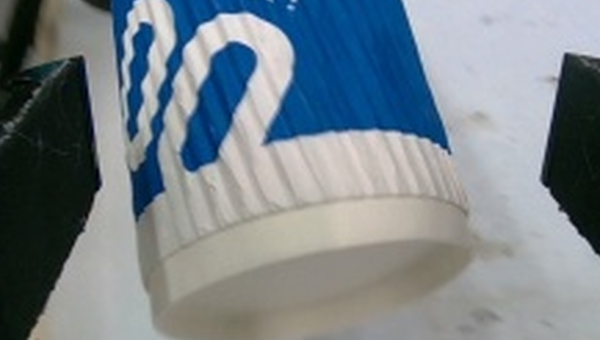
### Can you measure the spot at (341,189) to the spot at (388,40)?
(a) 0.032 m
(b) 0.097 m
(c) 0.019 m
(d) 0.056 m
a

### I'd like to know the distance between the spot at (429,153) and the spot at (399,183). Measure in m.
0.011 m

### Less than 0.2 m between the lens and the spot at (399,183)?
(a) Yes
(b) No
a

### What's the z-distance of the spot at (449,103) from the camera?
(a) 1.906 m
(b) 0.562 m
(c) 1.035 m
(d) 0.305 m
d

### Measure the straight-line distance from the spot at (523,147) to the spot at (449,103).
(a) 0.043 m
(b) 0.025 m
a

### Which lies at the greater depth: the spot at (429,153) or the spot at (523,147)?
(a) the spot at (523,147)
(b) the spot at (429,153)
a

### Check: the spot at (62,20) nearer than 0.5 m to camera?
(a) No
(b) Yes
b

